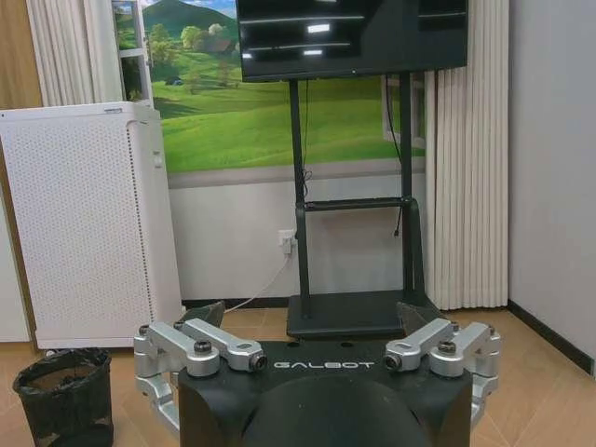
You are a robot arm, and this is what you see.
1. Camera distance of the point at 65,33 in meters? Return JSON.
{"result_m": 1.69}
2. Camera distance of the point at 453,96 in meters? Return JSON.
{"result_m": 1.64}
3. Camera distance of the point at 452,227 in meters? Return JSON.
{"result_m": 1.73}
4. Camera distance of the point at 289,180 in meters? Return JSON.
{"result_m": 1.90}
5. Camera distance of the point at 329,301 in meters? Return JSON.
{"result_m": 1.85}
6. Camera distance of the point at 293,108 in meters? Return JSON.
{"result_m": 1.70}
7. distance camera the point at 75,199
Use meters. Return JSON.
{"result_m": 1.45}
